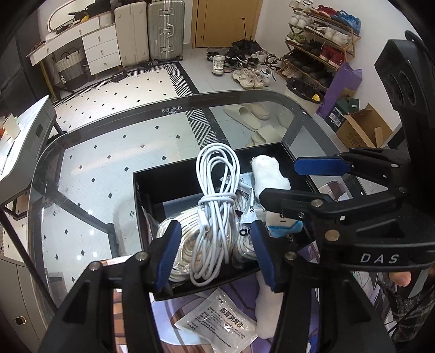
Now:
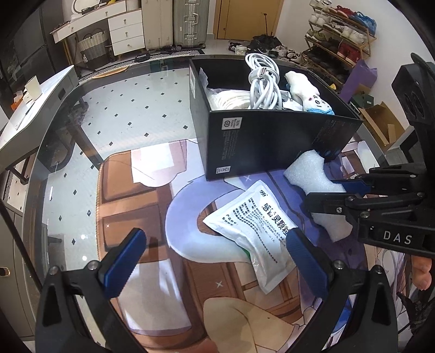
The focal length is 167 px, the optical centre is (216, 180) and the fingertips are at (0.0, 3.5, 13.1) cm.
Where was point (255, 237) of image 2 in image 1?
[212, 335]
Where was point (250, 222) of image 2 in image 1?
[208, 325]
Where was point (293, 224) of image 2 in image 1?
[247, 318]
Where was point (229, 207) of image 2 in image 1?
[192, 314]
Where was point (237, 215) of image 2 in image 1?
[199, 320]
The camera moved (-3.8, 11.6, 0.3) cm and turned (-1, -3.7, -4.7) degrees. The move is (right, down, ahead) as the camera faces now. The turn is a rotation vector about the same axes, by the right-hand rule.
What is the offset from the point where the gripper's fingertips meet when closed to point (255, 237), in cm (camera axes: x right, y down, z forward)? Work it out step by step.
In image 1: (212, 335)
Lens distortion: too large to triangulate
Depth by eye ≈ 11.5 cm
Right of the camera ≈ 2.9 cm
Down from the camera ≈ 4.2 cm
Offset = (right, down, depth) - fingertips = (2.9, 4.2, 11.5) - (0.0, 3.5, 13.1) = (2.9, 0.7, -1.6) cm
Is that point where the fingertips would close? maybe
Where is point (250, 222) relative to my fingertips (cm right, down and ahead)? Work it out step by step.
In image 1: (208, 325)
Lens distortion: too large to triangulate
Depth by eye ≈ 12.6 cm
Right of the camera = (x - centre x) * depth / focal length = (250 - 216) * 12.6 / 167 = 2.6 cm
Down from the camera = (y - centre y) * depth / focal length = (222 - 180) * 12.6 / 167 = 3.2 cm
Offset = (right, down, depth) - fingertips = (2.6, 3.2, 12.6) - (0.0, 3.5, 13.1) = (2.6, -0.3, -0.5) cm
Is that point where the fingertips would close? maybe
